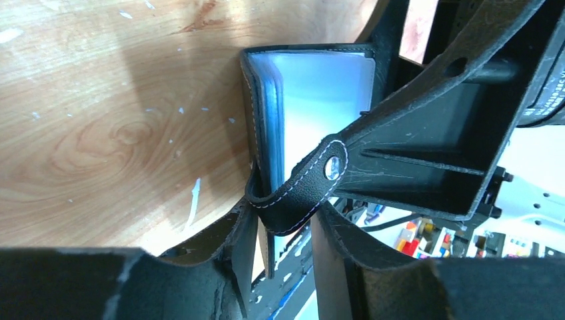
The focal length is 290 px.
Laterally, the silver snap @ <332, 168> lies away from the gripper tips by 2 centimetres right.
